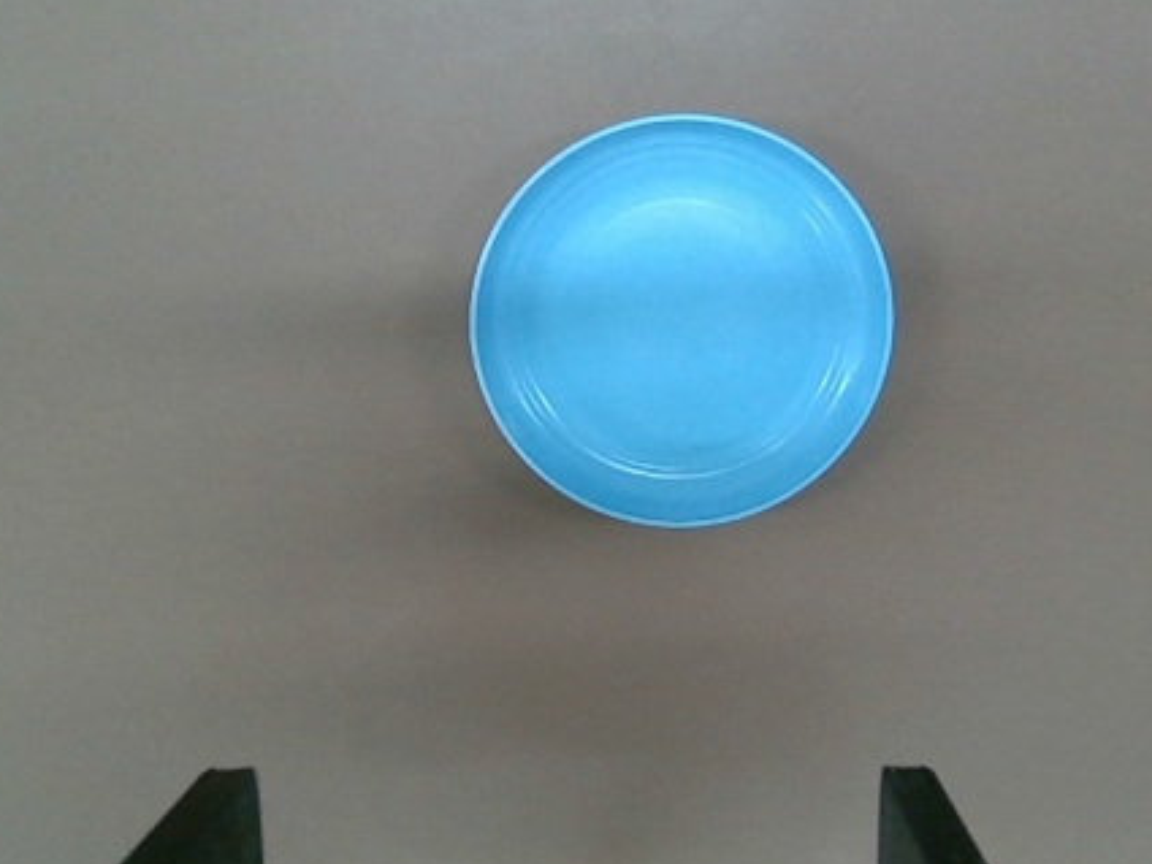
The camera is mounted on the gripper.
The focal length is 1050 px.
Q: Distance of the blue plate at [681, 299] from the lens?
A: Estimated at 50.9 centimetres.
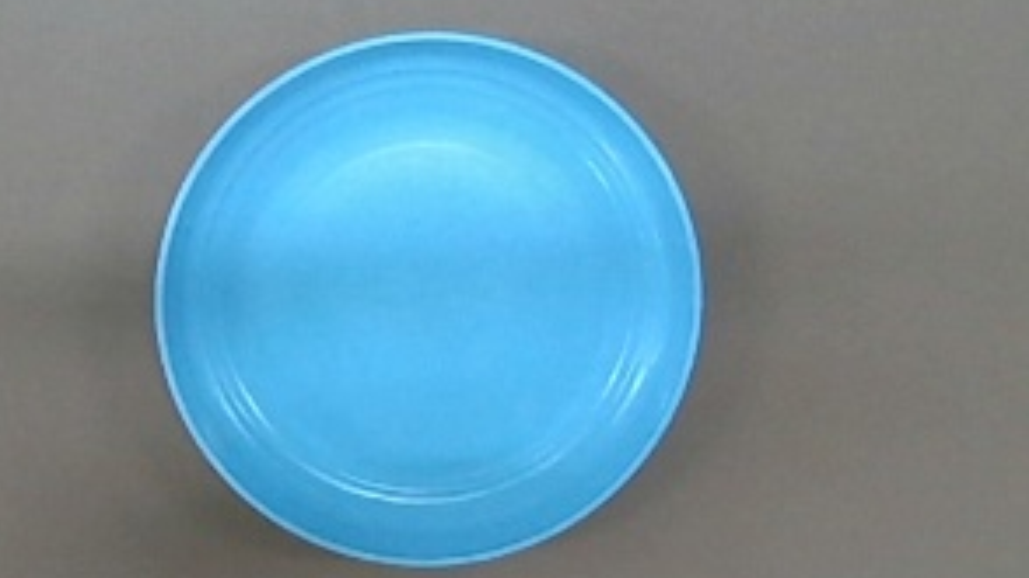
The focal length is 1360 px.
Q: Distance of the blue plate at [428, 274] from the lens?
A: Estimated at 50.9 centimetres.
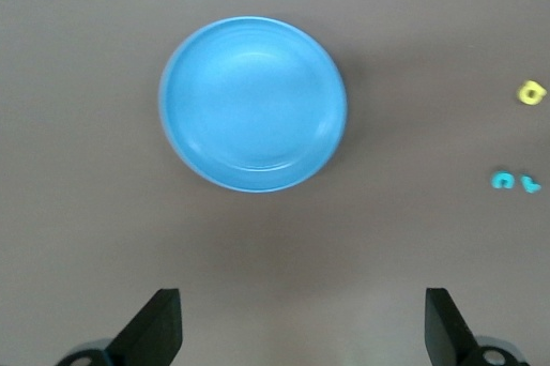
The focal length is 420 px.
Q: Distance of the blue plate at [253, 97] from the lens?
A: Estimated at 46.7 centimetres.
